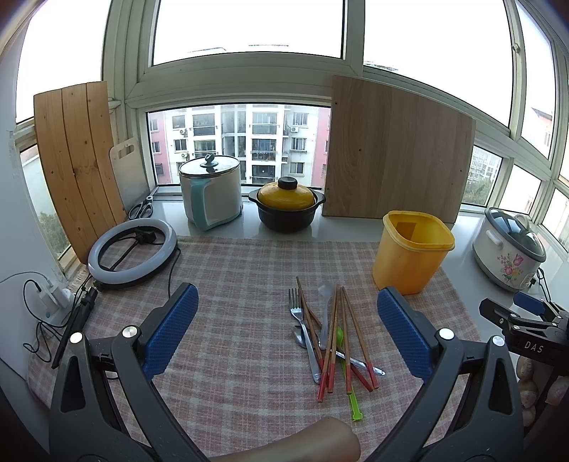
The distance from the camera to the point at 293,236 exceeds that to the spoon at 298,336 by 23.7 centimeters.
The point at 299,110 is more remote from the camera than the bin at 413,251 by 29.7 centimeters.
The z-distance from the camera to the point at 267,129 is 64.8 centimeters.
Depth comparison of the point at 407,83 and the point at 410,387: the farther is the point at 407,83.
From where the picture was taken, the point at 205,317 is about 33.6 centimeters away.
